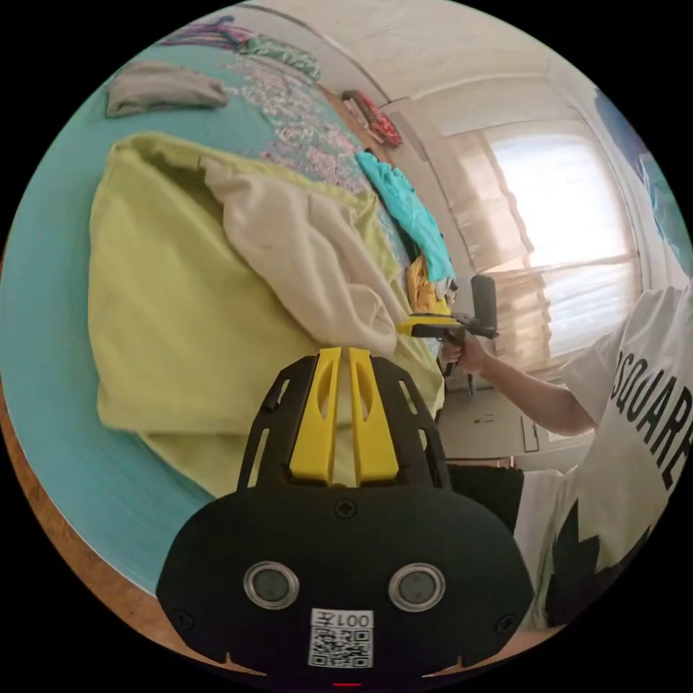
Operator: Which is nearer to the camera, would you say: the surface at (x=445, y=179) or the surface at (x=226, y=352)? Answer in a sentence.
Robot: Weighing the surface at (x=445, y=179) against the surface at (x=226, y=352) for camera distance, the nearer is the surface at (x=226, y=352).
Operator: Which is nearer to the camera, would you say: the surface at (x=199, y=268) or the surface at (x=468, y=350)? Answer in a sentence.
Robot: Weighing the surface at (x=199, y=268) against the surface at (x=468, y=350) for camera distance, the nearer is the surface at (x=199, y=268).
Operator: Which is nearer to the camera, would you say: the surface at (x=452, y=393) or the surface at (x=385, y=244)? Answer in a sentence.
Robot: Weighing the surface at (x=452, y=393) against the surface at (x=385, y=244) for camera distance, the nearer is the surface at (x=385, y=244).
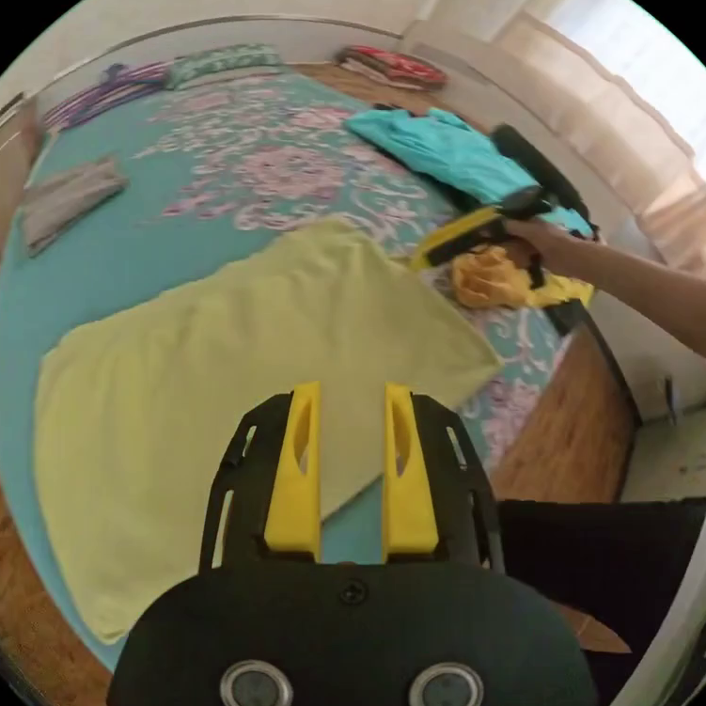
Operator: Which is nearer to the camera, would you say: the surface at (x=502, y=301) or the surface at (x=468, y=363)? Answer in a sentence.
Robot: Weighing the surface at (x=502, y=301) against the surface at (x=468, y=363) for camera distance, the nearer is the surface at (x=468, y=363).
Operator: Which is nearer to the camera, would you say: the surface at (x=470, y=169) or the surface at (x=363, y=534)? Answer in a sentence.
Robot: Weighing the surface at (x=470, y=169) against the surface at (x=363, y=534) for camera distance, the nearer is the surface at (x=363, y=534).
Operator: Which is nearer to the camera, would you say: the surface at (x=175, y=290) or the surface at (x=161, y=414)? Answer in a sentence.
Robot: Weighing the surface at (x=175, y=290) against the surface at (x=161, y=414) for camera distance, the nearer is the surface at (x=161, y=414).
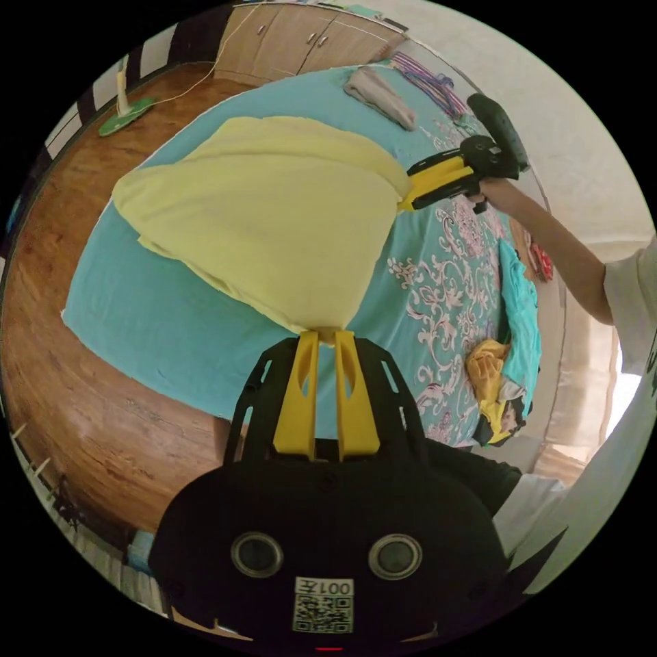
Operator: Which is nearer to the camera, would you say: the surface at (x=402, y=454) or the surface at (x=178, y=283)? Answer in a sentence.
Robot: Weighing the surface at (x=402, y=454) against the surface at (x=178, y=283) for camera distance, the nearer is the surface at (x=402, y=454).
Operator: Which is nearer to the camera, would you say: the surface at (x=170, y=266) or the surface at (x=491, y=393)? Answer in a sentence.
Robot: Weighing the surface at (x=170, y=266) against the surface at (x=491, y=393) for camera distance, the nearer is the surface at (x=170, y=266).
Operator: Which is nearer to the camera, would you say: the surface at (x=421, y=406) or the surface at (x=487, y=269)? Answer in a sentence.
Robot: Weighing the surface at (x=421, y=406) against the surface at (x=487, y=269) for camera distance, the nearer is the surface at (x=421, y=406).
